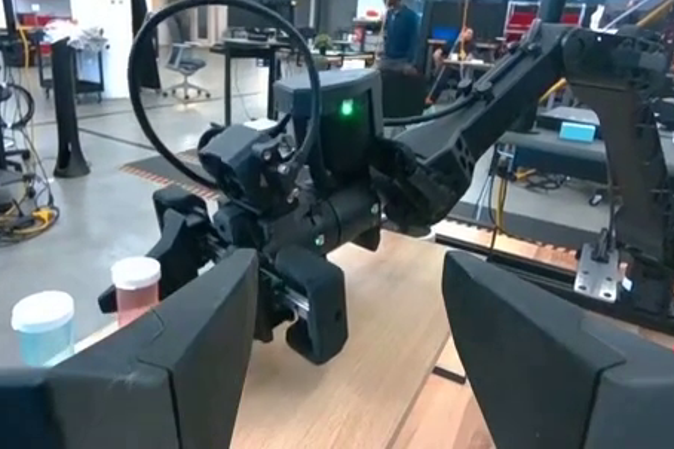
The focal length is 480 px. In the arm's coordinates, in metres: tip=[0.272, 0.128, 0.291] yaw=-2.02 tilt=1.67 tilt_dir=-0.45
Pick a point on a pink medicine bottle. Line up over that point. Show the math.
Pink medicine bottle: pixel (134, 271)
Spot straight below the gripper: below the image
Gap right in the image ≈ -0.106 m
Gap up in the image ≈ 0.154 m
Image right, in the arm's axes = (cos(yaw), sin(yaw)) = (cos(-2.02), sin(-2.02)) = (-0.434, -0.901)
Image up, in the arm's axes = (-sin(yaw), cos(yaw)) = (0.901, -0.434)
Move = gap right × image right + gap up × image up = -0.106 × (-0.434, -0.901) + 0.154 × (0.901, -0.434) = (0.185, 0.029) m
Goal = tip + move = (0.272, 0.128) + (0.185, 0.029) = (0.457, 0.157) m
Length of the move = √(0.185² + 0.029²) = 0.187 m
Lined up before the move (within 0.02 m)? 0.187 ≥ 0.02, so no
